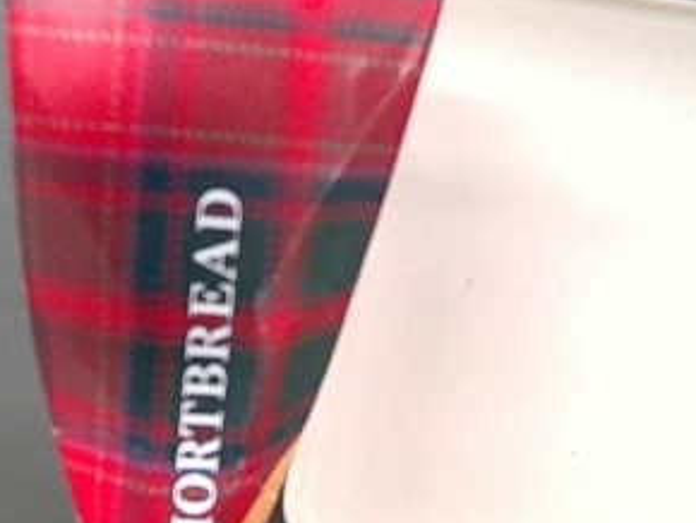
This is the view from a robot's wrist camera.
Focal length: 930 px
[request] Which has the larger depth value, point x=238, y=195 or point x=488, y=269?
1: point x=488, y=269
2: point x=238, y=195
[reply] 1
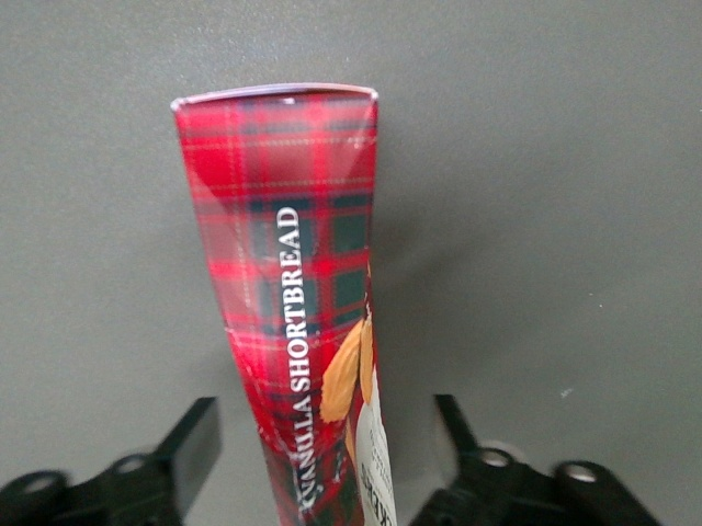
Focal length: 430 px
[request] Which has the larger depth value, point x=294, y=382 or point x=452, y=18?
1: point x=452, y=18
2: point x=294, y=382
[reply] 1
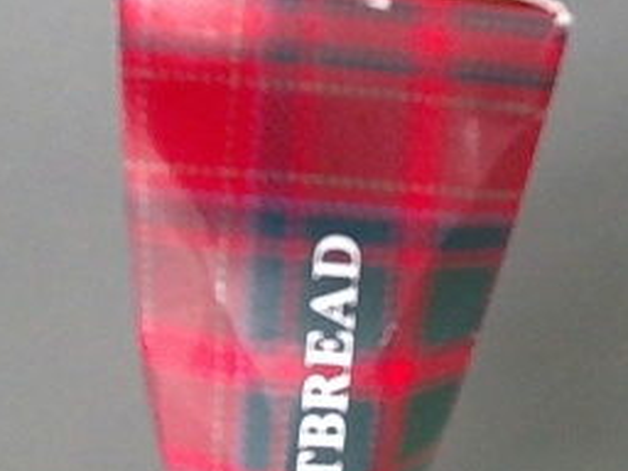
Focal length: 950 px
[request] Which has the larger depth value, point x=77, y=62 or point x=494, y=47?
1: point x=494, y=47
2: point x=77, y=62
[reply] 2
